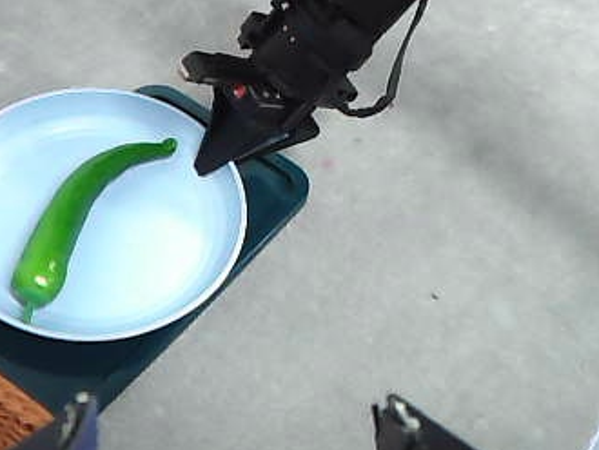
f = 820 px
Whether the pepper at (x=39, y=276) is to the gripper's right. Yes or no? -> no
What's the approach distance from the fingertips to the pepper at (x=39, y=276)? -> around 34.8 centimeters
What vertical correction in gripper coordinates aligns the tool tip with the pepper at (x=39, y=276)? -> down by 11.3 centimeters
